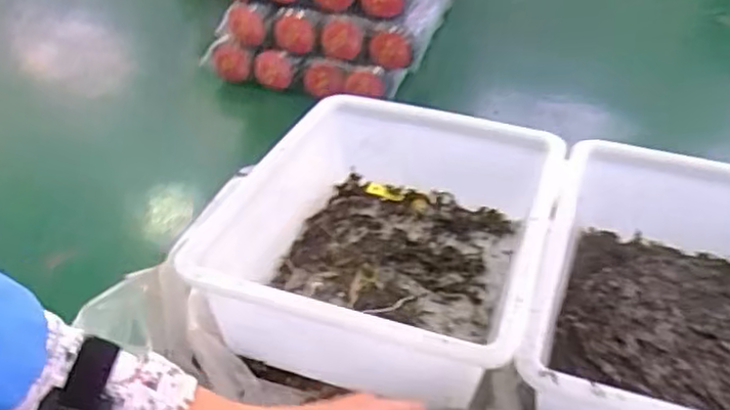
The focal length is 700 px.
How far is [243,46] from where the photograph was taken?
270.1 cm

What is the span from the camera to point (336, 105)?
0.85 meters

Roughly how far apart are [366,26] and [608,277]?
1.97 metres

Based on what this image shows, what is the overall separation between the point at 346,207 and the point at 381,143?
0.286 ft

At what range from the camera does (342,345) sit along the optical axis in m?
0.55

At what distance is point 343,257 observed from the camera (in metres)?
0.74

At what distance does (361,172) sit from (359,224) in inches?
3.31

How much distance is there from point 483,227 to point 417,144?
126 mm

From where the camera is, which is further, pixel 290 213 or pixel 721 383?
pixel 290 213

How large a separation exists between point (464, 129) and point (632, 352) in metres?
0.33

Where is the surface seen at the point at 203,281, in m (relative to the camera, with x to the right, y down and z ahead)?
(-0.129, 0.062, 0.559)

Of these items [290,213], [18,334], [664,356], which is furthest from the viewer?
[290,213]

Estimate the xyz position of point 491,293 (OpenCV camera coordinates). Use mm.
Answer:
(132, 93, 720)

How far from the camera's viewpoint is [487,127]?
0.80m

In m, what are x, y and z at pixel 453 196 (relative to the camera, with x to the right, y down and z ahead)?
(0.106, -0.009, 0.839)

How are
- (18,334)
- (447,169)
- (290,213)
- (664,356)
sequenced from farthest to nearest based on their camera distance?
(447,169) → (290,213) → (664,356) → (18,334)

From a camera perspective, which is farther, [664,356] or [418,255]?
[418,255]

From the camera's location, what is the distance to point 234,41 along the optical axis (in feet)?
8.78

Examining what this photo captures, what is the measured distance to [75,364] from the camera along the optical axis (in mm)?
376

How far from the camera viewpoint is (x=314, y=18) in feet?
8.32

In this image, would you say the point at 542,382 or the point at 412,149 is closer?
the point at 542,382

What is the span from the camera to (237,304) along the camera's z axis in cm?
55.7

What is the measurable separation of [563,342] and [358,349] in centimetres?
19.0
